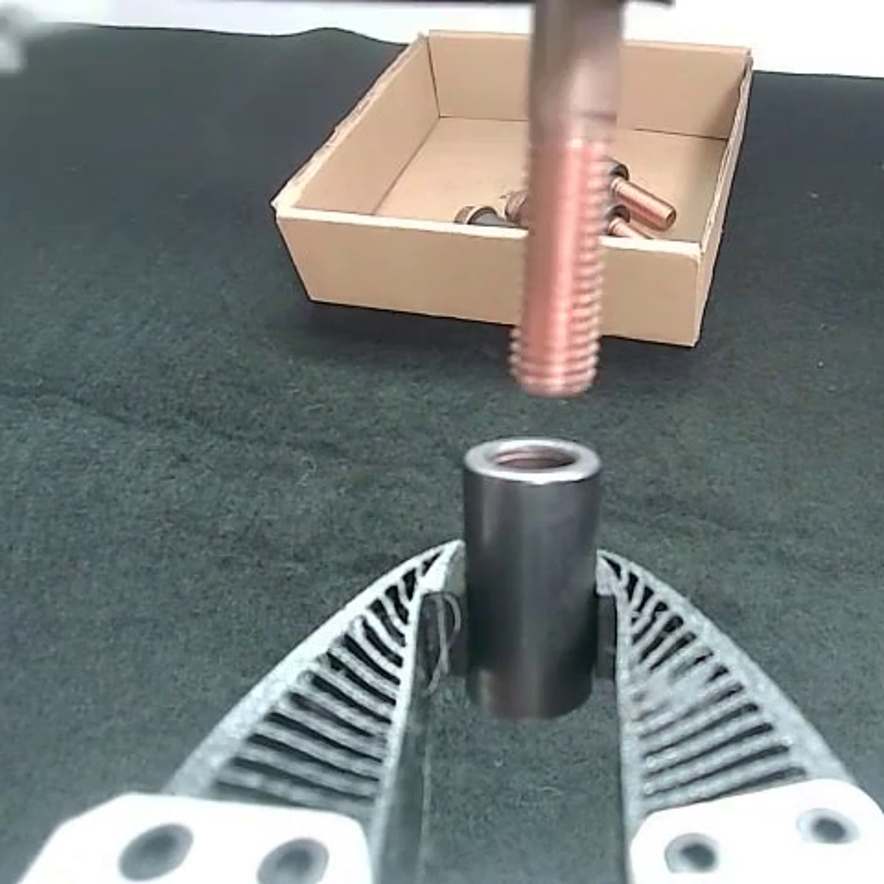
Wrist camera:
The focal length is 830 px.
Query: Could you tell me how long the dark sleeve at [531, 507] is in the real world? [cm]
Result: 4.0 centimeters
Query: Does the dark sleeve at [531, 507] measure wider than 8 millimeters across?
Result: yes
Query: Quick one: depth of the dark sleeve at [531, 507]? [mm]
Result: 112 millimeters
